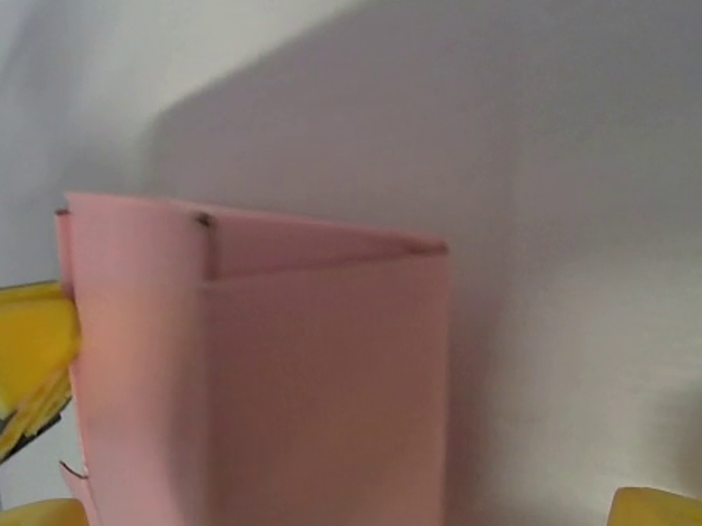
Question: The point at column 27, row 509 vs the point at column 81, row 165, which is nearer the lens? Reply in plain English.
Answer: Going with the point at column 27, row 509.

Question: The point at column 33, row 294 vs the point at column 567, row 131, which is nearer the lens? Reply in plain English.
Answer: Going with the point at column 567, row 131.

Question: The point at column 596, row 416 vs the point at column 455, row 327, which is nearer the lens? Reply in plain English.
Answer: Going with the point at column 596, row 416.

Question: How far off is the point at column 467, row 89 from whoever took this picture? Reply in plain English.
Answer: Roughly 118 millimetres.

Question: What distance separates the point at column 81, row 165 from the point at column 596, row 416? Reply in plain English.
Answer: About 256 millimetres.

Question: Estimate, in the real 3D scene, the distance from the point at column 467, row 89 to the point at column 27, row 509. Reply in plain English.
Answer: ~103 millimetres

